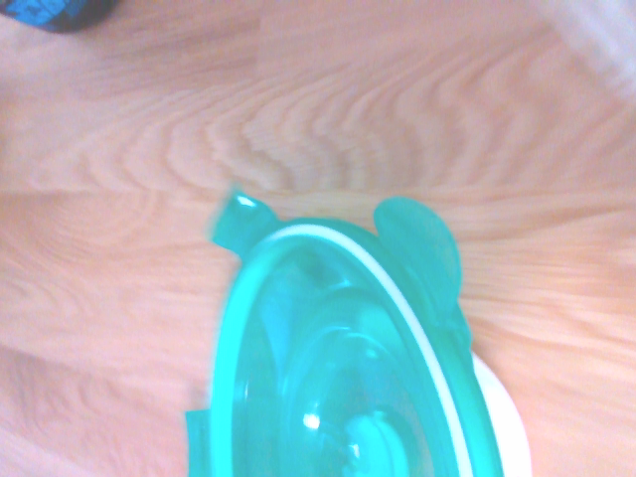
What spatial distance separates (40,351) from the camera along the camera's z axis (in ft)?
1.202

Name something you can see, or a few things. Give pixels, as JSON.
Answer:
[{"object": "translucent green lid", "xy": [349, 359]}]

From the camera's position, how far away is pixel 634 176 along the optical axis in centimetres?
19.3
